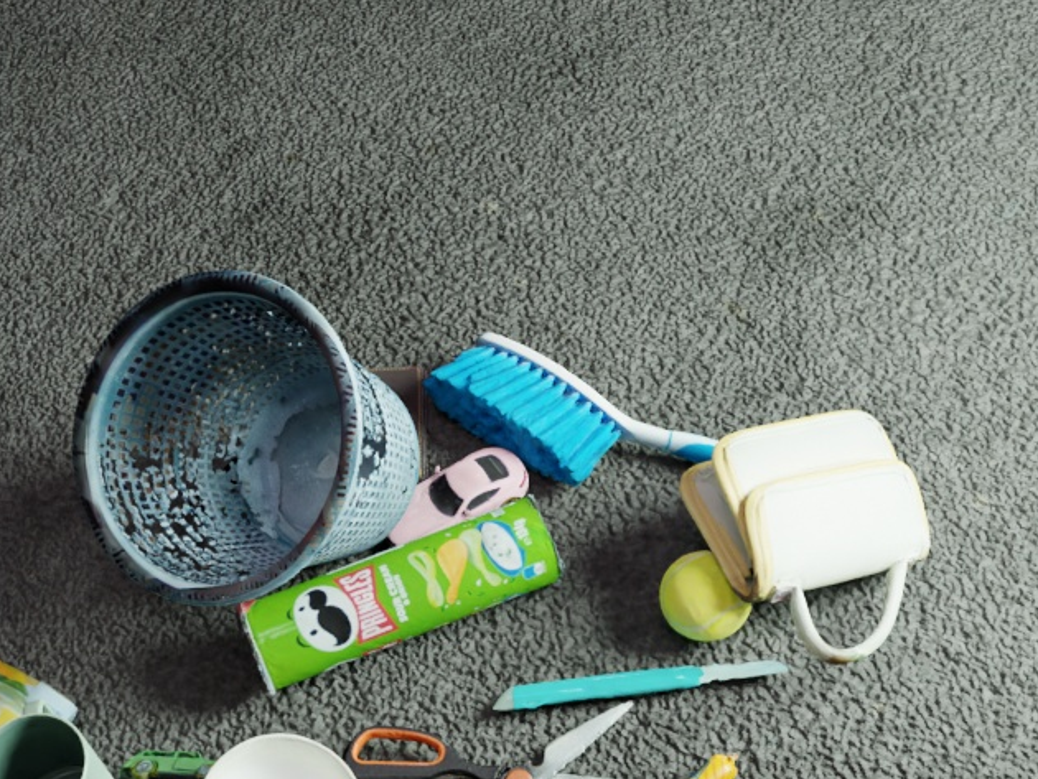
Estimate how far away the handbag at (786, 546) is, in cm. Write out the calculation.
Edges: (745, 429), (874, 652)
Actual span across the line of sight ~ 18.1 cm
Span in pixels = sqrt((874 - 745)**2 + (652 - 429)**2) = 258 px
Focal length ~ 1510 px
Distance = focal length * actual span / span in pixels = 1510 * 18.1 / 258 = 105.9 cm
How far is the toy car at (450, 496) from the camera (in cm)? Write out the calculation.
Edges: (389, 536), (528, 481)
Actual span across the line of sight ~ 11.7 cm
Span in pixels = sqrt((528 - 389)**2 + (536 - 481)**2) = 149 px
Distance = focal length * actual span / span in pixels = 1510 * 11.7 / 149 = 118.6 cm
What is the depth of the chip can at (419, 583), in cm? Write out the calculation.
Edges: (252, 651), (552, 538)
Actual span across the line of sight ~ 23.8 cm
Span in pixels = sqrt((552 - 252)**2 + (651 - 538)**2) = 321 px
Distance = focal length * actual span / span in pixels = 1510 * 23.8 / 321 = 112.0 cm
